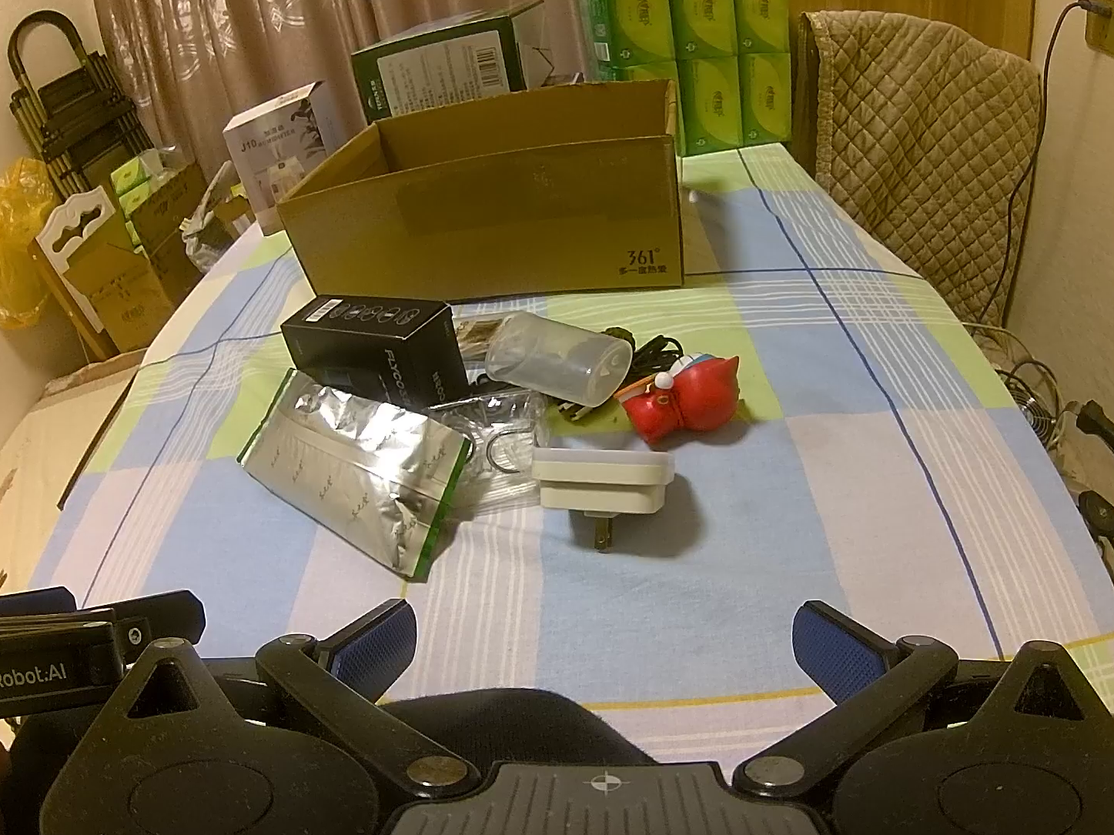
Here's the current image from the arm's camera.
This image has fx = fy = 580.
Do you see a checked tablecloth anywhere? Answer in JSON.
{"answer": true}
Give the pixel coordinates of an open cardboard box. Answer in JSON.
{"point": [492, 198]}
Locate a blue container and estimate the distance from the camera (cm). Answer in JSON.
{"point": null, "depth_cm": null}
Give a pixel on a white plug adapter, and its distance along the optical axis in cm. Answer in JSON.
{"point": [603, 479], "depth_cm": 26}
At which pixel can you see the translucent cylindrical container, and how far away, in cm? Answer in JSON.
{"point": [557, 359], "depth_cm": 32}
